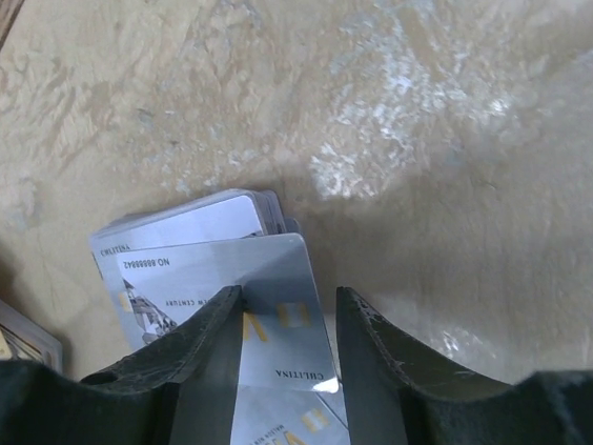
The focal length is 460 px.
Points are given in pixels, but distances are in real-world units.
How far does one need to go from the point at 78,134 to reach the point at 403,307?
0.160m

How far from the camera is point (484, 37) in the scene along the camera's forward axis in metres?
0.119

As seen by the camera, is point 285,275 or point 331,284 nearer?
point 285,275

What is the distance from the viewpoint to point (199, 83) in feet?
0.546

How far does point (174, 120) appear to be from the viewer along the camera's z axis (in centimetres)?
17.7

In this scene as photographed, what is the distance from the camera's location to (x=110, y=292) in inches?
7.42

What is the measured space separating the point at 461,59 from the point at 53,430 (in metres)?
0.124

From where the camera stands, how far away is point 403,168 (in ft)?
0.457

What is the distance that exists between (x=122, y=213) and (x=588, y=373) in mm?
200

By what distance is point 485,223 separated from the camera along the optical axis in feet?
0.432

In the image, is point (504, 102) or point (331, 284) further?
point (331, 284)

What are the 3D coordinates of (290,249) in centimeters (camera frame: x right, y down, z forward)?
(-0.2, 0.8, 13.9)

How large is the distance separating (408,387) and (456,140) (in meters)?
0.084

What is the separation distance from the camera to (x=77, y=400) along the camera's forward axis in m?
0.041

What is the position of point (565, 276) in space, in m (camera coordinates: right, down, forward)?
(0.074, 0.015, 0.125)

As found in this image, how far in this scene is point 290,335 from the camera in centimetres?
14.7

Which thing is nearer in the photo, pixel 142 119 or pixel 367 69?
pixel 367 69
